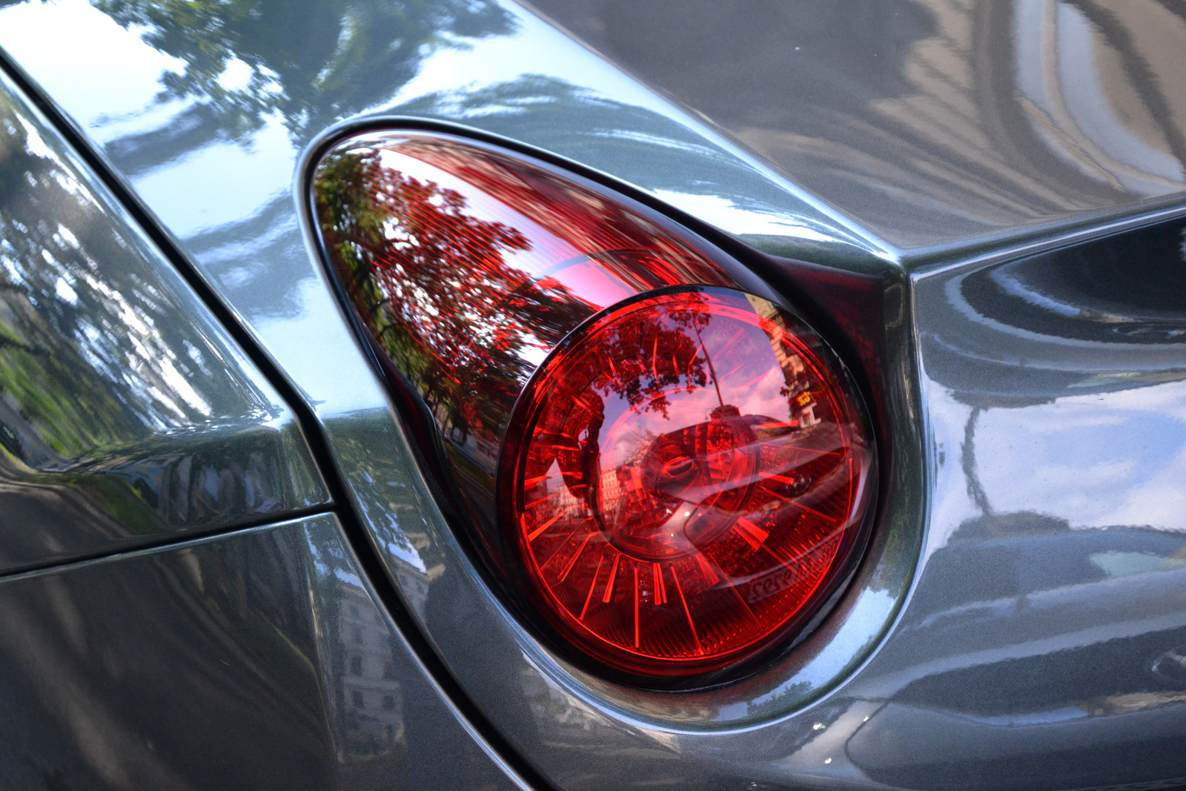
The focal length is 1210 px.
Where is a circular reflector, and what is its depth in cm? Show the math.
Pixel: (687, 480)
Edges: (598, 658), (769, 302)
Size in pixels = sqrt((769 - 598)**2 + (658 - 302)**2) = 395 px
Actual size ~ 15.8 cm
Depth = focal length * actual size / size in pixels = 1210 * 15.8 / 395 = 48.4 cm
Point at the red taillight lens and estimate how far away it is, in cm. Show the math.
Pixel: (618, 411)
Edges: (348, 140), (808, 614)
Size in pixels = sqrt((808 - 348)**2 + (614 - 140)**2) = 661 px
Actual size ~ 26.8 cm
Depth = focal length * actual size / size in pixels = 1210 * 26.8 / 661 = 49.1 cm
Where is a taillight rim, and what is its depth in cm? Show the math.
Pixel: (744, 281)
Edges: (426, 120), (820, 689)
Size in pixels = sqrt((820 - 426)**2 + (689 - 120)**2) = 692 px
Actual size ~ 29.2 cm
Depth = focal length * actual size / size in pixels = 1210 * 29.2 / 692 = 51.1 cm
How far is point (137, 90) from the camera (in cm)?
54.6
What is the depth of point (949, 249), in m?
0.509
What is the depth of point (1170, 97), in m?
0.548
